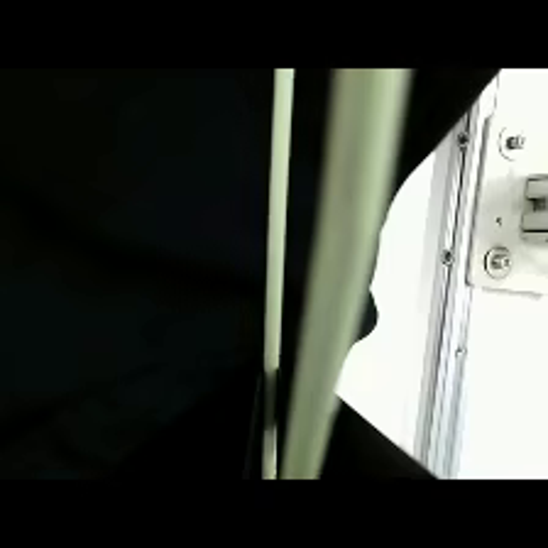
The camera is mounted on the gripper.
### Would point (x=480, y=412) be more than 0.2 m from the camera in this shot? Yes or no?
Yes.

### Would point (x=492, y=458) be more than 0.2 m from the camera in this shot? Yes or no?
Yes.

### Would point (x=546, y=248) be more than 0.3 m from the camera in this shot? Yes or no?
Yes.

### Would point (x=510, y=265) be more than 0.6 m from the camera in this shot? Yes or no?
No.

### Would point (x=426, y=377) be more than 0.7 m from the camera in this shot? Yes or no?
No.

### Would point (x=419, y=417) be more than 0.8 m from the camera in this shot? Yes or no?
No.

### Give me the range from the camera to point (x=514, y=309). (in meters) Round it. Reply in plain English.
Roughly 0.37 m from the viewpoint.

